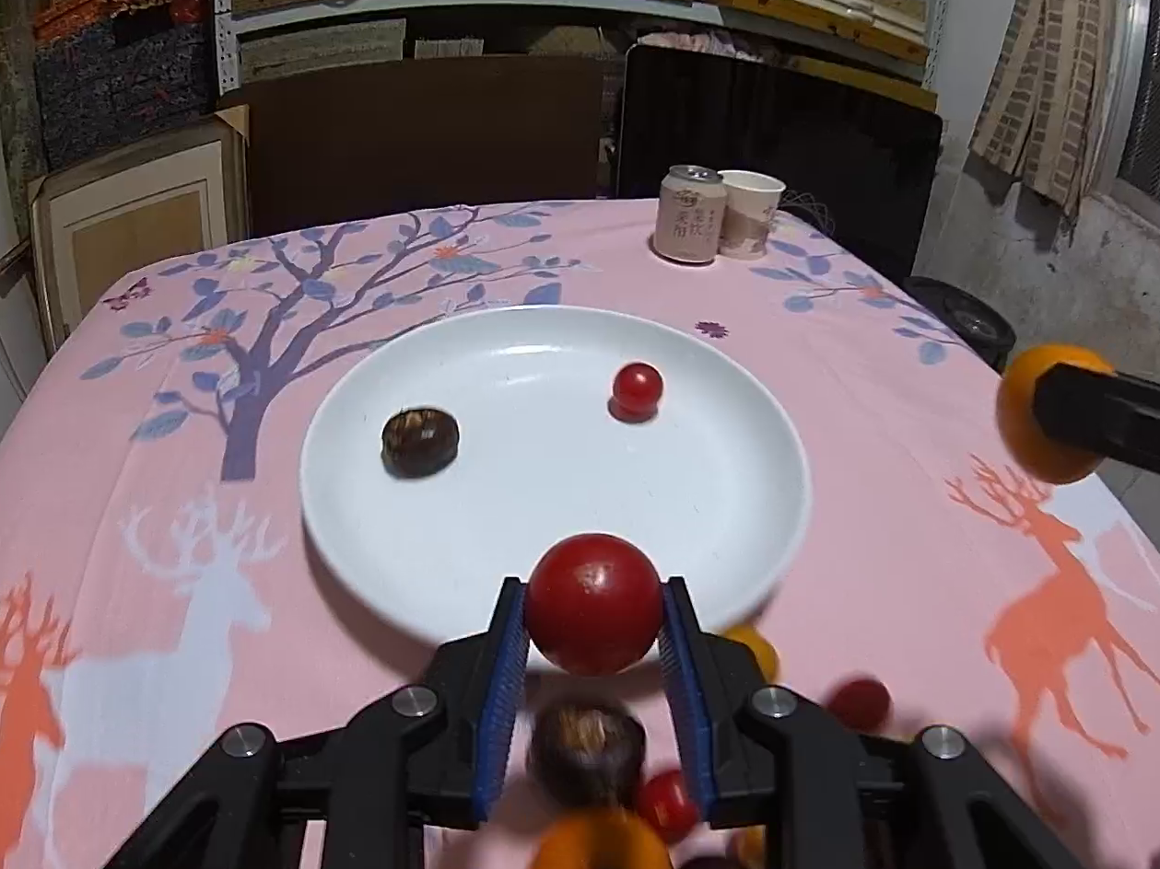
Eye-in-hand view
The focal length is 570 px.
Comparing the red tomato near (591, 604) with the white oval plate, the object at greater depth is the white oval plate.
The breadth of the red tomato near (591, 604) is about 2.8cm.
